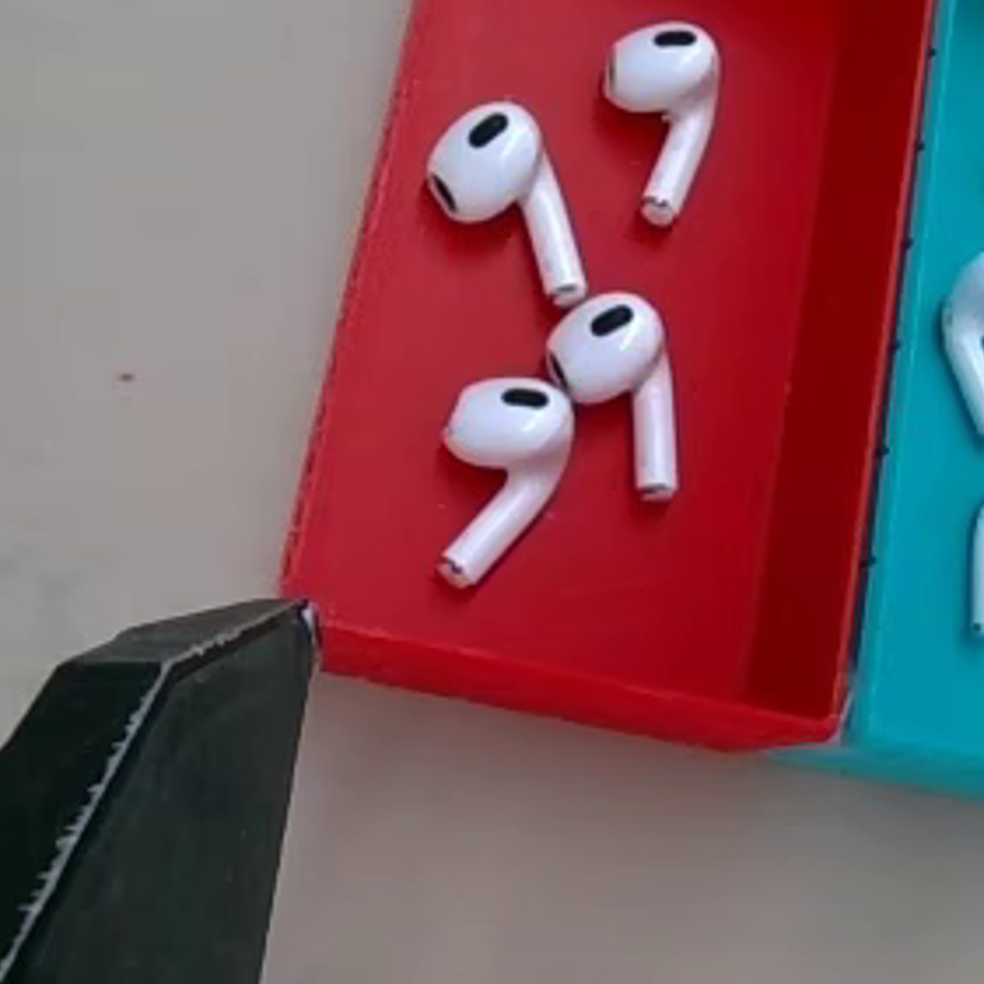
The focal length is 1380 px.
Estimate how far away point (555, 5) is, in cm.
22.4
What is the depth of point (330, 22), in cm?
21.3
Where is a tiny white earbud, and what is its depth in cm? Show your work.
Position in the image: (660, 68)
Endpoints: (649, 31), (694, 178)
Size in pixels = sqrt((694 - 649)**2 + (178 - 31)**2) = 154 px
Physical size ~ 2.3 cm
Distance = focal length * physical size / size in pixels = 1380 * 2.3 / 154 = 20.6 cm
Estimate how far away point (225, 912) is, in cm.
8.3
